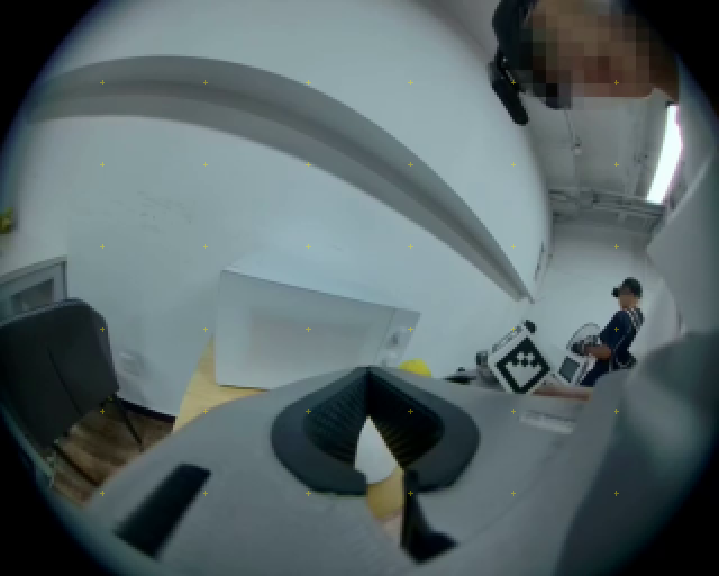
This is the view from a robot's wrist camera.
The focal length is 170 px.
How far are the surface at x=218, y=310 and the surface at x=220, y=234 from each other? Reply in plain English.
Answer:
375 millimetres or so.
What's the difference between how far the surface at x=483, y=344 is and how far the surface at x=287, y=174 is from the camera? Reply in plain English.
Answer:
By about 1148 millimetres.
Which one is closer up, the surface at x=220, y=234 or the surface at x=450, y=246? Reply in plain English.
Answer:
The closer one is the surface at x=220, y=234.
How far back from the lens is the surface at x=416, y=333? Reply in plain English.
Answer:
The camera is 995 millimetres from the surface at x=416, y=333.
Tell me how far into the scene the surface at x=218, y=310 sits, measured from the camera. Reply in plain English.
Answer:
Maybe 233 millimetres.
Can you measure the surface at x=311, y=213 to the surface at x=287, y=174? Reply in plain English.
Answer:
Looks like 160 millimetres.
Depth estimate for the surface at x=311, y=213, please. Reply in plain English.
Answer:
Close to 567 millimetres.
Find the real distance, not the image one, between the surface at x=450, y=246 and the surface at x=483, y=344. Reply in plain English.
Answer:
roughly 1433 millimetres
